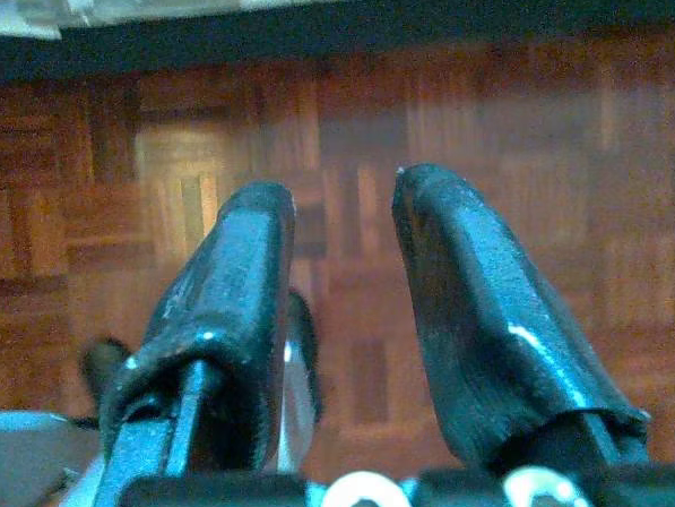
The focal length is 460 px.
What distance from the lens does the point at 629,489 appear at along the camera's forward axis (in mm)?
50

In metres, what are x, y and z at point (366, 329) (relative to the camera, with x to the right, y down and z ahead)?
(0.042, 0.114, 0.676)

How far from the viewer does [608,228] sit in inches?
26.15

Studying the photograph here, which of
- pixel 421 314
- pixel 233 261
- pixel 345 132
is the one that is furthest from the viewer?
pixel 345 132

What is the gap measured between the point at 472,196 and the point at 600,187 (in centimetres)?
69.2

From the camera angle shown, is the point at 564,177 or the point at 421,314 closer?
the point at 421,314

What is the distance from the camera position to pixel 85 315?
67.8 cm

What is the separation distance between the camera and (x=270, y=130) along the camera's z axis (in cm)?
65.1

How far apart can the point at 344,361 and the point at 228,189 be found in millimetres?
308

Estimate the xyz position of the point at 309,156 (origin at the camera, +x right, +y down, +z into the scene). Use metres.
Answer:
(-0.043, -0.140, 0.655)

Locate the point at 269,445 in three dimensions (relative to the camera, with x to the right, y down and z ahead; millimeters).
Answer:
(-10, 29, 67)

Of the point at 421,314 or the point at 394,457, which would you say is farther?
the point at 394,457

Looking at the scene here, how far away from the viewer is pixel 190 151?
0.65 meters

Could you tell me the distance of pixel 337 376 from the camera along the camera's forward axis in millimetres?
685

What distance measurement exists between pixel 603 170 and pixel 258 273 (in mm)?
725

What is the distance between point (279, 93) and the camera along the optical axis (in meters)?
0.65

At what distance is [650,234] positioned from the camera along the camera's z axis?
0.66 meters

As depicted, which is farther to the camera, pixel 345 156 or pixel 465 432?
pixel 345 156

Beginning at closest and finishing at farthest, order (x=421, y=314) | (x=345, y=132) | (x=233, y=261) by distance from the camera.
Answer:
1. (x=233, y=261)
2. (x=421, y=314)
3. (x=345, y=132)

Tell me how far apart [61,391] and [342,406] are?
0.43 metres

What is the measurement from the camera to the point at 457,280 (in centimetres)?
6.5

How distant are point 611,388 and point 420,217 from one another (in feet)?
0.13

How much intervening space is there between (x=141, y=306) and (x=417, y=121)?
490 mm
